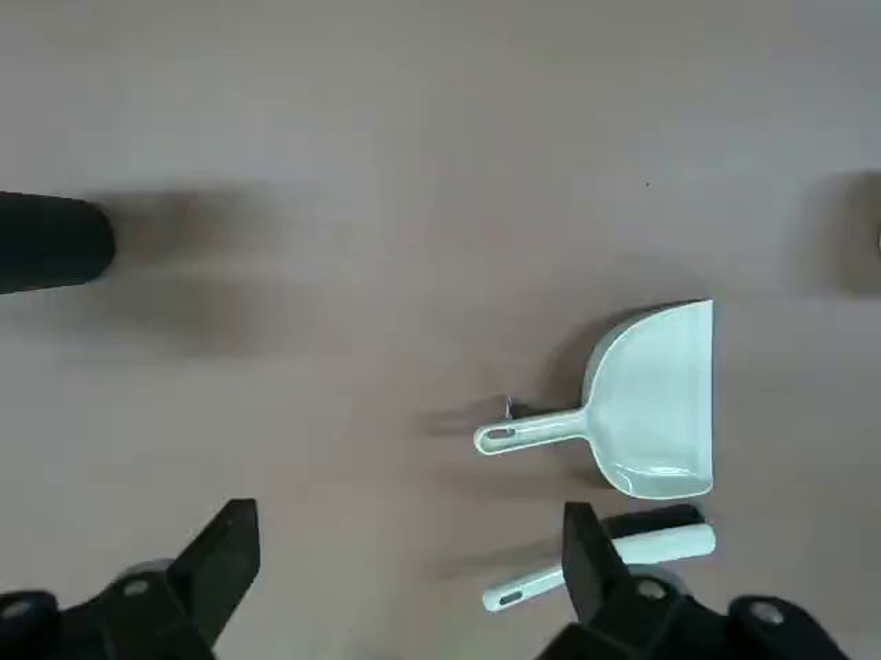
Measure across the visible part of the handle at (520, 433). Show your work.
Real span: about 12.1 cm
Endpoints: (475, 442), (584, 422)
Span in pixels = sqrt((584 - 475)^2 + (442 - 422)^2) = 111 px
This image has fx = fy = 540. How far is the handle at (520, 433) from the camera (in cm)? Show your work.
Distance from the camera = focal length * real span / span in pixels = 540 * 12.1 / 111 = 58.9 cm
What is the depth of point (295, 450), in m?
0.645
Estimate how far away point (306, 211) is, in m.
0.595
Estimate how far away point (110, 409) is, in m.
0.634
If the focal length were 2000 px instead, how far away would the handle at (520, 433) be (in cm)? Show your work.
Distance from the camera = focal length * real span / span in pixels = 2000 * 12.1 / 111 = 218.0 cm
